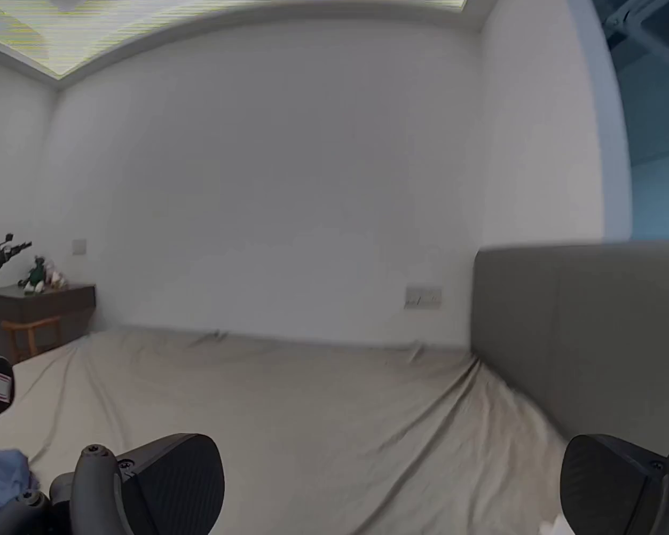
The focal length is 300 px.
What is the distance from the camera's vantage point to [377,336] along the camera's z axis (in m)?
1.461

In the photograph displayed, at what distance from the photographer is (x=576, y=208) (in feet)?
2.136

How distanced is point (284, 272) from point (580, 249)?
1.256 m

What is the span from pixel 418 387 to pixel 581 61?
1.170 m

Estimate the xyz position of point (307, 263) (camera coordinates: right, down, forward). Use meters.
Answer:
(-0.134, -0.020, 1.487)

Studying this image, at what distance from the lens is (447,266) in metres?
1.411

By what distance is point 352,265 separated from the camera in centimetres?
146.3

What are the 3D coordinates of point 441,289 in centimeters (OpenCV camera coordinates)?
(52.0, 10.2, 141.7)

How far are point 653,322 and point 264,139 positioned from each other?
1679 millimetres

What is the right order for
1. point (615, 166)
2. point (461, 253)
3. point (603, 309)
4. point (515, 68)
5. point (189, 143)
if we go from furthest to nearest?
point (189, 143)
point (461, 253)
point (515, 68)
point (615, 166)
point (603, 309)

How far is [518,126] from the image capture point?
39.27 inches

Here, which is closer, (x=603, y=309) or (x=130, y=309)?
(x=603, y=309)

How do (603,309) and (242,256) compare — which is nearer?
(603,309)

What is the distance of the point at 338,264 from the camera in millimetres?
1471

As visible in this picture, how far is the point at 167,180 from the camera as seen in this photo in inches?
61.72

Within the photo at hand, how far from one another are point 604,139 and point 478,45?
130.0cm

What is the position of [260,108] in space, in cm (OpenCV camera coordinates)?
(-42.7, -85.7, 150.2)

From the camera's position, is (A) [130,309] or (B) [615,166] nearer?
(B) [615,166]

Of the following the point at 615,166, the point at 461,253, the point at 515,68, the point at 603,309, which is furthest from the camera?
the point at 461,253

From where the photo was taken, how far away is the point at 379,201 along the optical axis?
1.441m

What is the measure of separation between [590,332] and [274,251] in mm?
1344

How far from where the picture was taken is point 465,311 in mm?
1406

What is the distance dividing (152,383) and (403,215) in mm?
1275
